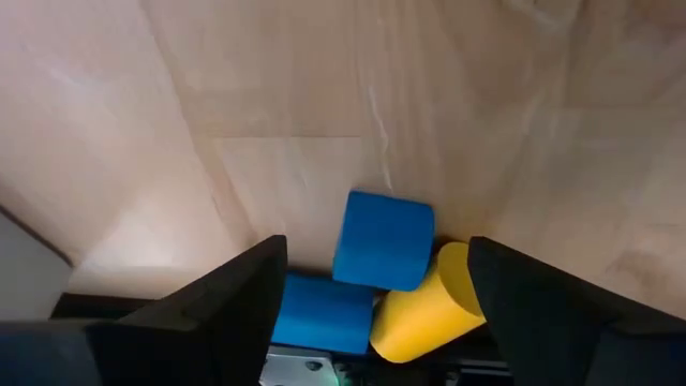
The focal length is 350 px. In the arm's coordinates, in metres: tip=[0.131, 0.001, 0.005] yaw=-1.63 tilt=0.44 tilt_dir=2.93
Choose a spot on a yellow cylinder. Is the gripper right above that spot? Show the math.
Yellow cylinder: pixel (427, 315)
Going straight down, the gripper lands at: (378, 240)
Offset right in the picture ≈ 0.020 m
Offset up in the picture ≈ -0.031 m
Picture right, in the arm's axes = (cos(yaw), sin(yaw)) = (cos(-1.63), sin(-1.63)) = (-0.059, -0.998)
Picture up, in the arm's axes = (-sin(yaw), cos(yaw)) = (0.998, -0.059)
Move = offset right * picture right + offset up * picture up = 0.020 * (-0.059, -0.998) + (-0.031) * (0.998, -0.059) = (-0.032, -0.018) m
Goal = tip + move = (0.131, 0.001) + (-0.032, -0.018) = (0.099, -0.017) m
Length of the move = sqrt((-0.032)^2 + (-0.018)^2) = 0.037 m
Lined up (within 0.02 m)? 0.037 >= 0.02, so no
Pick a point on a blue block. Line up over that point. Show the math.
Blue block: pixel (382, 257)
Going straight down, the gripper lands at: (378, 240)
Offset right in the picture ≈ 0.001 m
Offset up in the picture ≈ -0.005 m
Picture right, in the arm's axes = (cos(yaw), sin(yaw)) = (cos(-1.63), sin(-1.63)) = (-0.059, -0.998)
Picture up, in the arm's axes = (-sin(yaw), cos(yaw)) = (0.998, -0.059)
Move = offset right * picture right + offset up * picture up = 0.001 * (-0.059, -0.998) + (-0.005) * (0.998, -0.059) = (-0.005, -0.001) m
Goal = tip + move = (0.131, 0.001) + (-0.005, -0.001) = (0.126, 0.000) m
Length of the move = sqrt((-0.005)^2 + (-0.001)^2) = 0.005 m
Lined up to begin with (within 0.02 m)? 0.005 < 0.02, so yes
